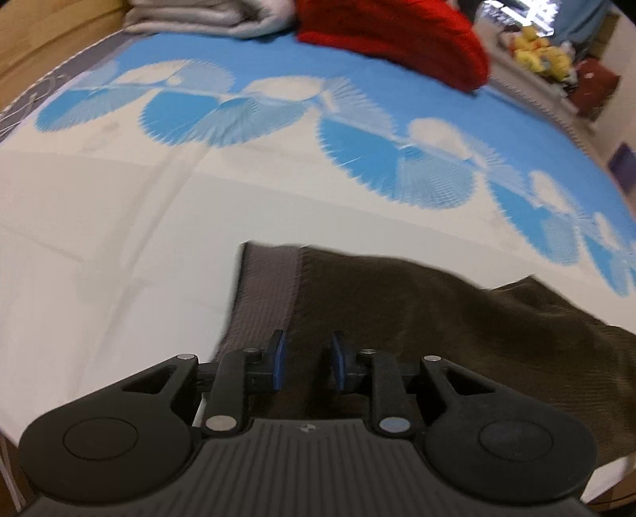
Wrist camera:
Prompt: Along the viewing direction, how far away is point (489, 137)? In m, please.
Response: 0.543 meters

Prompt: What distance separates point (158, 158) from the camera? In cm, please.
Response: 31.7 centimeters

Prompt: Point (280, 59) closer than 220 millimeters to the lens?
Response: no

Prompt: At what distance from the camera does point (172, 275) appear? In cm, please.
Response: 24.4 centimeters

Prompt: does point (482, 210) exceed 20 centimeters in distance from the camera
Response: yes

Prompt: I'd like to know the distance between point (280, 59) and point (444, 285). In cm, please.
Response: 59.3 centimeters

